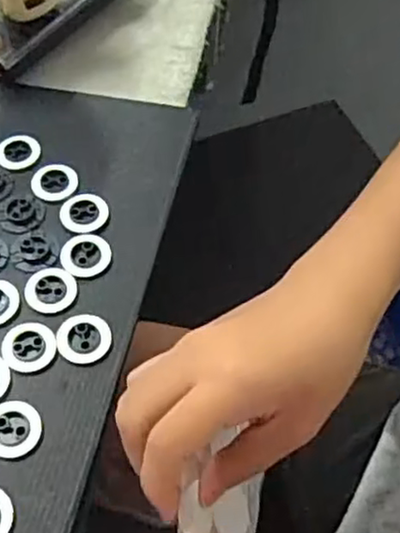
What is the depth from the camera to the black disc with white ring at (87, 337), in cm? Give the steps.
Edges: (56, 340), (112, 340)
Actual size across the line of sight ≈ 2.9 cm
Apparent size = 112 - 56 = 56 px
Focal length ≈ 660 px
Distance = focal length · actual size / apparent size = 660 · 2.9 / 56 = 34.2 cm
